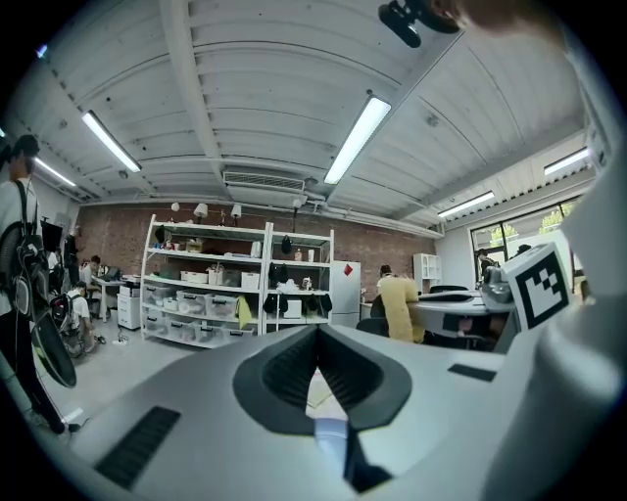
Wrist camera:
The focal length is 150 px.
Say whether pixel (264, 294) is located less than 1.4 m from the camera that shot this. Return a boolean.
Answer: false
How long would a straight line from pixel (179, 211) to pixel (183, 204) be, in metres? Answer in a sentence.
Answer: The estimated distance from pixel (183, 204) to pixel (179, 211) is 0.18 m.
If I'm looking through this camera, how far away is pixel (191, 247), in metres? Answer in a sentence.
Answer: Looking through the camera, pixel (191, 247) is about 1.79 m away.
